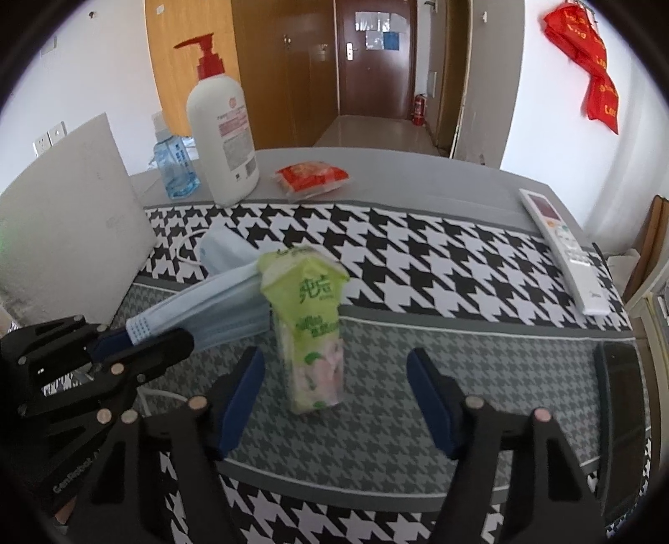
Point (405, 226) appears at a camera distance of 22.3 centimetres.
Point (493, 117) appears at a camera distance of 90.0 centimetres.
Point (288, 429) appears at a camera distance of 12.2 centimetres.
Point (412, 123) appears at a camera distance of 280.8 centimetres.
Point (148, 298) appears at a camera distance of 18.4 centimetres.
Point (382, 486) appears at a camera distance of 9.9 centimetres.
